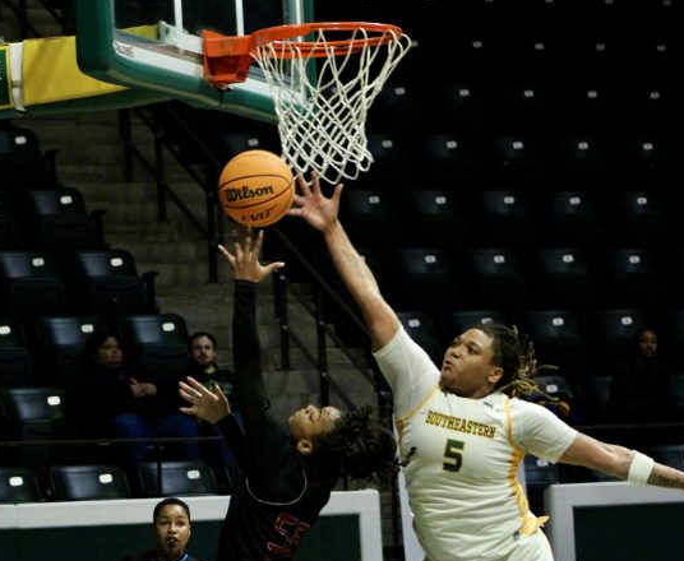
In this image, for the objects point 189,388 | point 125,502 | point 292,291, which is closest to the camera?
point 189,388

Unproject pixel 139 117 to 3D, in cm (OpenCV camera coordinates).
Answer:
(-178, -143, 2413)

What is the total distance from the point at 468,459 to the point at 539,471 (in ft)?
30.6

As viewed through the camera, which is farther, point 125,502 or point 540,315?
point 540,315

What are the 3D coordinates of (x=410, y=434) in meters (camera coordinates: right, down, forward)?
(0.27, 0.60, 10.68)

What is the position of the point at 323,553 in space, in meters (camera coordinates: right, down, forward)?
(-0.12, 1.79, 18.00)

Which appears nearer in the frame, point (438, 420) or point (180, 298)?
point (438, 420)

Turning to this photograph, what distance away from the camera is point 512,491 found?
35.1ft

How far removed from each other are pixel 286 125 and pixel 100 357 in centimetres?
514

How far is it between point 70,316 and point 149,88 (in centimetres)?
743

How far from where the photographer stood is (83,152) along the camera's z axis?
23737 mm

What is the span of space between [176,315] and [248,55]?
730 centimetres

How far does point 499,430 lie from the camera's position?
10579mm

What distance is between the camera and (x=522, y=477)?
1818cm

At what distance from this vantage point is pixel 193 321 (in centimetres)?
2180

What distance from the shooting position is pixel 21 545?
17019 millimetres

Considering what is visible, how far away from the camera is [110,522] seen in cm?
1718

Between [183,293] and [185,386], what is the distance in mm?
12360

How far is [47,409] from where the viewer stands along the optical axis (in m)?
18.4

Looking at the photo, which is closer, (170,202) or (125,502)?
(125,502)

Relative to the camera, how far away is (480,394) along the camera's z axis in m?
10.8

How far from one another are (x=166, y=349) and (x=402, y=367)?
355 inches

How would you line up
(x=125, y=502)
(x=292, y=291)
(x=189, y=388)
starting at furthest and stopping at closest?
(x=292, y=291) → (x=125, y=502) → (x=189, y=388)
